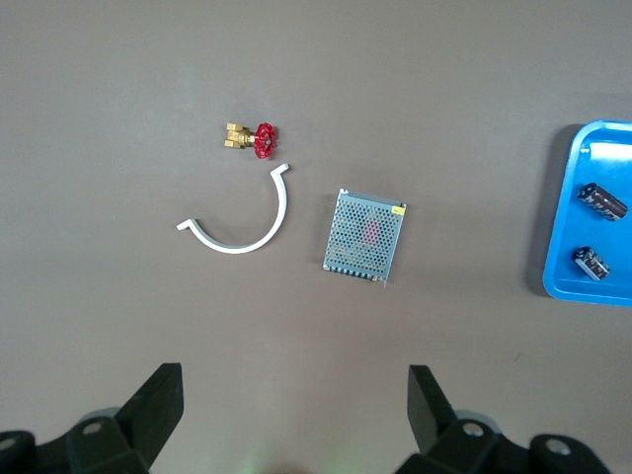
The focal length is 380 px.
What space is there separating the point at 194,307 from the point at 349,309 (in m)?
0.26

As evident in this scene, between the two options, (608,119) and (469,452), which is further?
(608,119)

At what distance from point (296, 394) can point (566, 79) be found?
648 millimetres

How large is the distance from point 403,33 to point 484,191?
0.854 ft

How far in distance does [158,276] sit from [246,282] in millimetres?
150

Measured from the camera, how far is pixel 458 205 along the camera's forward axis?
58.8cm

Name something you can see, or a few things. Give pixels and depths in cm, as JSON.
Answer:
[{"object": "capacitors", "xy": [602, 200], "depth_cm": 54.6}]

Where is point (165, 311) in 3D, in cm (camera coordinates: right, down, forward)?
(-26.2, 12.0, 65.1)

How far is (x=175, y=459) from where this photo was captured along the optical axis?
707 millimetres

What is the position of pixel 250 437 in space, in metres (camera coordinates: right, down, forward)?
(-0.125, 0.356, 0.689)

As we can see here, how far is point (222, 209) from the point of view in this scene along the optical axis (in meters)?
0.61

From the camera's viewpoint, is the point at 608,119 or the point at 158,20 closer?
the point at 608,119

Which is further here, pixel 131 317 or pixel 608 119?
pixel 131 317

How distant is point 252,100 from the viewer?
57.6 cm

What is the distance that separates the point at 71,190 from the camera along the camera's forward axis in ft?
2.03

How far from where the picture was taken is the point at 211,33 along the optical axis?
56.1 cm

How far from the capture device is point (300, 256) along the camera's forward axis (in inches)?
24.35

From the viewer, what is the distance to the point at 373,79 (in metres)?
0.56
